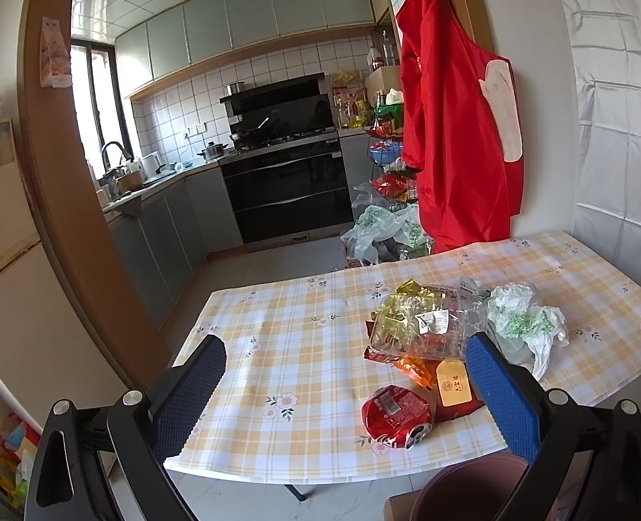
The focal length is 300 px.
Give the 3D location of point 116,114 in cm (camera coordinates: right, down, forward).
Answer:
(-194.0, -131.9, 202.0)

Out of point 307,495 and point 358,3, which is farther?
point 358,3

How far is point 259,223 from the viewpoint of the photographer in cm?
228.9

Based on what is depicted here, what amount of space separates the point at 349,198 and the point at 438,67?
160.0 centimetres

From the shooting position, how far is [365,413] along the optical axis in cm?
40.4

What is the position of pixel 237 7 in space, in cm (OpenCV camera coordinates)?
(-72.0, -198.7, 164.6)

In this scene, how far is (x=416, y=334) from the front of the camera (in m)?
0.463

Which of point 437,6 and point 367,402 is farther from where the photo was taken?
point 437,6

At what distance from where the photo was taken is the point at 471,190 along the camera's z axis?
0.723 m

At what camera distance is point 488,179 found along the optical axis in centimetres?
69.7

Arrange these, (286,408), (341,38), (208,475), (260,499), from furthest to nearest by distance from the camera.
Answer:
(341,38) > (260,499) > (286,408) > (208,475)

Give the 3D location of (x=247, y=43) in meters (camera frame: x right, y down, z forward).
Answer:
(-0.610, -1.681, 1.815)

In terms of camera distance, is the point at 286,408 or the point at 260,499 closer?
the point at 286,408

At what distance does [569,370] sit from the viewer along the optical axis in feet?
1.198

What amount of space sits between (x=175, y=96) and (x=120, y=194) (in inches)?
45.31

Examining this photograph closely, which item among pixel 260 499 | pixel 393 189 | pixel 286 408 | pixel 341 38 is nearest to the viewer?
pixel 286 408

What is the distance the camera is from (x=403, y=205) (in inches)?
60.77

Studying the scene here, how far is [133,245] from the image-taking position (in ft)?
4.556

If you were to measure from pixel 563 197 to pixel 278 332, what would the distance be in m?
0.983

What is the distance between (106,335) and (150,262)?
0.637m

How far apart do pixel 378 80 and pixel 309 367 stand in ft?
6.028

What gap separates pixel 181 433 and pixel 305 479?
0.388 meters

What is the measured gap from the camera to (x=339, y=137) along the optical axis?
1975 mm
